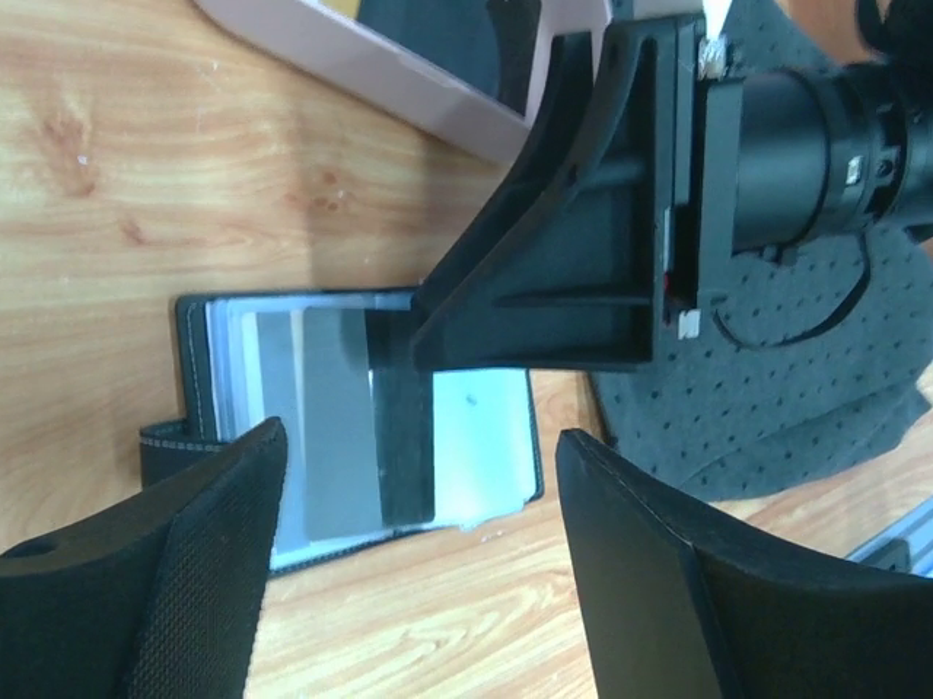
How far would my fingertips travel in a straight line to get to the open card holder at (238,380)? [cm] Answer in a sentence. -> Distance is 9.3 cm.
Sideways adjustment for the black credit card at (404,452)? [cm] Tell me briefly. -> Close to 0.9 cm to the left.
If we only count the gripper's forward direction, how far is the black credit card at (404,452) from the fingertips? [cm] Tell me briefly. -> 4.9 cm or so.
